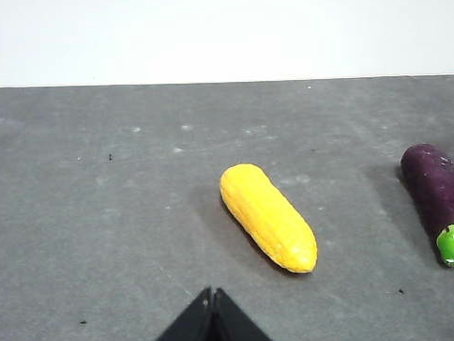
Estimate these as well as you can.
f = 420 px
right or left: where does the eggplant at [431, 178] have to go to get to the yellow vegetable?

left

Say the robot moves its gripper 100 mm forward in the direction it's pointing. Would the fingertips end up short of where they'd be level with the eggplant? True or false?

true

